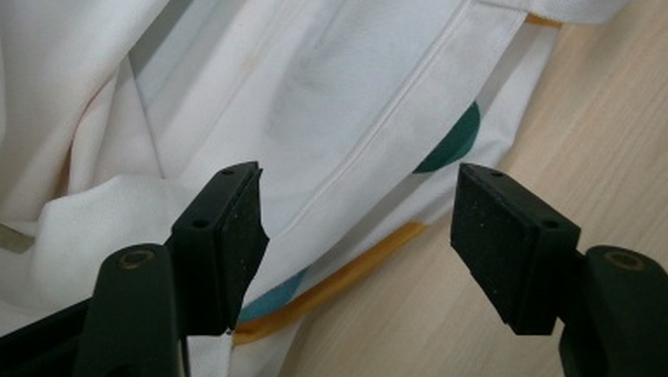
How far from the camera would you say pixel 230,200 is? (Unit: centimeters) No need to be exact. 9cm.
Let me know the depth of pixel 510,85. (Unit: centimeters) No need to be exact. 17cm.
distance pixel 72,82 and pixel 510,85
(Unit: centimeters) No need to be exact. 19cm.
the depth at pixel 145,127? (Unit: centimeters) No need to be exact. 19cm.
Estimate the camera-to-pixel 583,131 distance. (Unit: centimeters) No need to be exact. 18cm.
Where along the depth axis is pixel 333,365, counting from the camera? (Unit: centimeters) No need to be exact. 18cm.
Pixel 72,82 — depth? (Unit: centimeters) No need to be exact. 16cm.
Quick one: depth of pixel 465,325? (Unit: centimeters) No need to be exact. 18cm.
